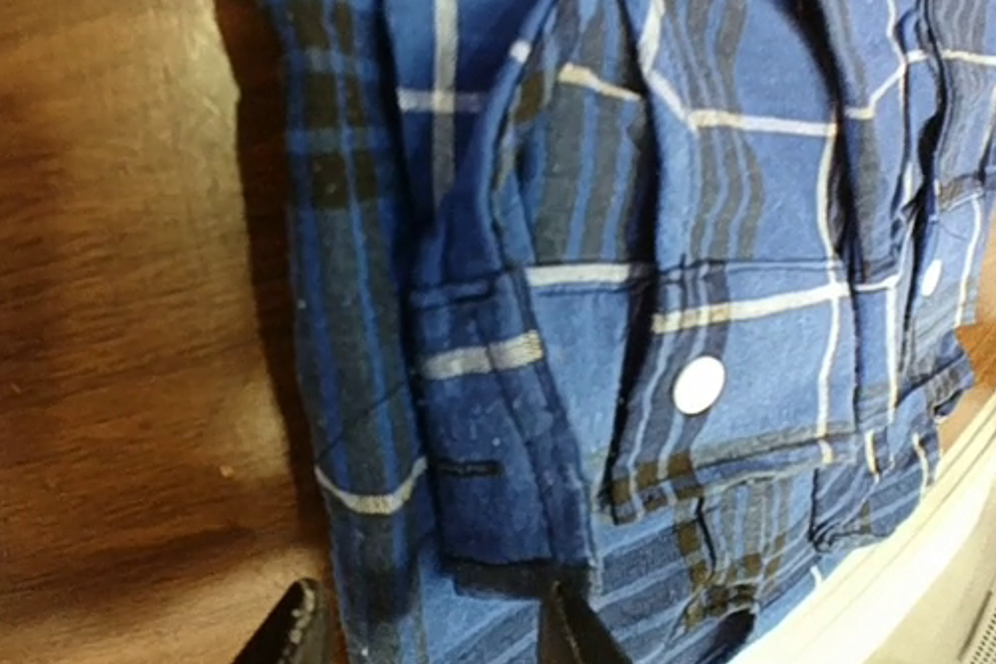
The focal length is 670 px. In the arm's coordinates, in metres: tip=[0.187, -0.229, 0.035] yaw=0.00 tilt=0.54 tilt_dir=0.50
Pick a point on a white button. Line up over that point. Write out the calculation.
White button: pixel (698, 386)
Going straight down, the gripper lands at: (412, 588)
Error right in the image ≈ 0.070 m
Error up in the image ≈ 0.020 m
Image right, in the arm's axes = (cos(yaw), sin(yaw)) = (cos(0.00), sin(0.00)) = (1.000, 0.000)
Image up, in the arm's axes = (-sin(yaw), cos(yaw)) = (0.000, 1.000)
Move = error right × image right + error up × image up = 0.070 × (1.000, 0.000) + 0.020 × (0.000, 1.000) = (0.070, 0.020) m
New position = tip + move = (0.187, -0.229) + (0.070, 0.020) = (0.257, -0.209) m
Distance to move = √(0.070² + 0.020²) = 0.073 m
Already lined up (within 0.02 m)? 0.073 ≥ 0.02, so no
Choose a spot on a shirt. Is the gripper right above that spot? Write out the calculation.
Shirt: pixel (641, 42)
Going straight down, the gripper lands at: (412, 588)
Error right in the image ≈ 0.047 m
Error up in the image ≈ 0.088 m
Image right, in the arm's axes = (cos(yaw), sin(yaw)) = (cos(0.00), sin(0.00)) = (1.000, 0.000)
Image up, in the arm's axes = (-sin(yaw), cos(yaw)) = (0.000, 1.000)
Move = error right × image right + error up × image up = 0.047 × (1.000, 0.000) + 0.088 × (0.000, 1.000) = (0.047, 0.088) m
New position = tip + move = (0.187, -0.229) + (0.047, 0.088) = (0.234, -0.141) m
Distance to move = √(0.047² + 0.088²) = 0.100 m
Lined up (within 0.02 m)? 0.100 ≥ 0.02, so no
